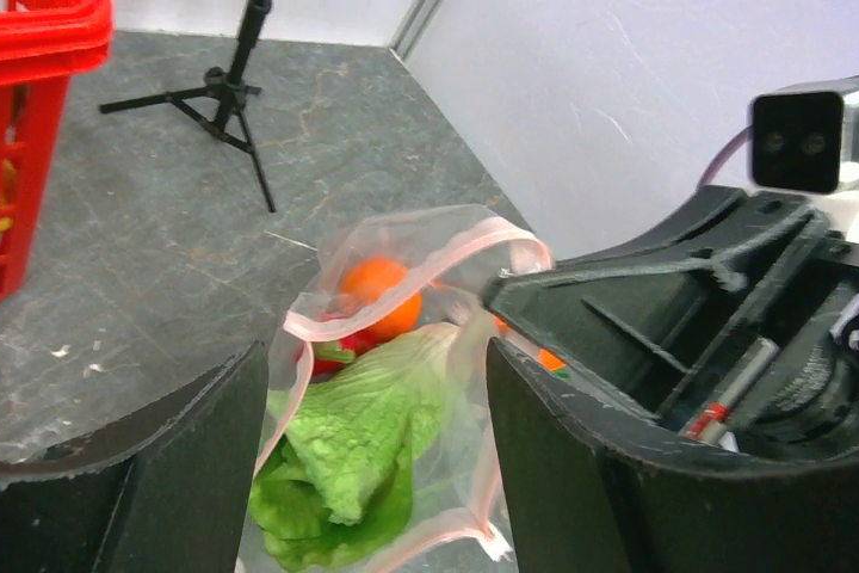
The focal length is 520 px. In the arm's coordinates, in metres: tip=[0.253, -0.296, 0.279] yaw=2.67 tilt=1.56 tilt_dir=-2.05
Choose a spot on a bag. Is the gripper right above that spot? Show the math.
Bag: pixel (395, 395)
Where the gripper would land: (193, 544)
Gap right in the image ≈ 0.058 m
Gap up in the image ≈ 0.042 m
Image right, in the arm's axes = (cos(yaw), sin(yaw)) = (cos(2.67), sin(2.67)) = (-0.891, 0.454)
Image up, in the arm's axes = (-sin(yaw), cos(yaw)) = (-0.454, -0.891)
Move = gap right × image right + gap up × image up = 0.058 × (-0.891, 0.454) + 0.042 × (-0.454, -0.891) = (-0.071, -0.011) m
New position = tip + move = (0.253, -0.296) + (-0.071, -0.011) = (0.182, -0.307) m
Length of the move = √((-0.071)² + (-0.011)²) = 0.072 m
Lined up (within 0.02 m)? 0.072 ≥ 0.02, so no
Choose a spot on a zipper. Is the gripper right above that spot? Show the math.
Zipper: pixel (419, 278)
Where the gripper would land: (193, 544)
Gap right in the image ≈ 0.022 m
Gap up in the image ≈ 0.041 m
Image right, in the arm's axes = (cos(yaw), sin(yaw)) = (cos(2.67), sin(2.67)) = (-0.891, 0.454)
Image up, in the arm's axes = (-sin(yaw), cos(yaw)) = (-0.454, -0.891)
Move = gap right × image right + gap up × image up = 0.022 × (-0.891, 0.454) + 0.041 × (-0.454, -0.891) = (-0.038, -0.027) m
New position = tip + move = (0.253, -0.296) + (-0.038, -0.027) = (0.215, -0.323) m
Length of the move = √((-0.038)² + (-0.027)²) = 0.047 m
Lined up (within 0.02 m)? 0.047 ≥ 0.02, so no
